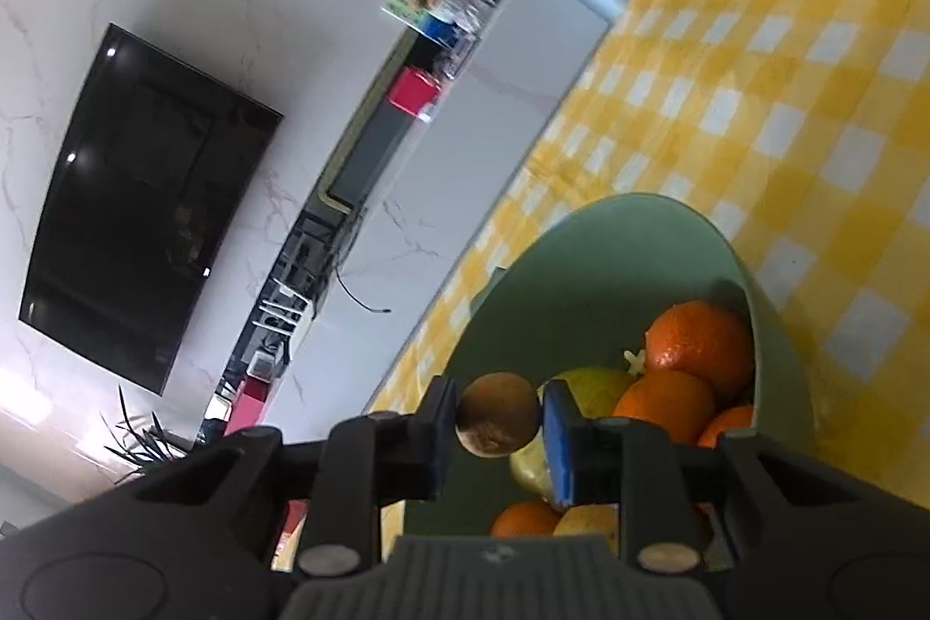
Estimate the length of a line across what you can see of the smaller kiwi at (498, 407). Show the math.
True size ≈ 2.0 cm
Opposite edges: (498, 372), (498, 456)
Size in the image = 456 - 372 = 84 px
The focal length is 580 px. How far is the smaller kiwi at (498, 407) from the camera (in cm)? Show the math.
Distance from the camera = focal length × true size / size in the image = 580 × 2.0 / 84 = 13.8 cm
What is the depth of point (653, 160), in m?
0.361
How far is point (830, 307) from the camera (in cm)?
20.0
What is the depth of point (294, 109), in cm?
175.1
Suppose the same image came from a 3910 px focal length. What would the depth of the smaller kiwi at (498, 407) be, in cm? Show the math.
Distance from the camera = focal length × true size / size in the image = 3910 × 2.0 / 84 = 93.1 cm
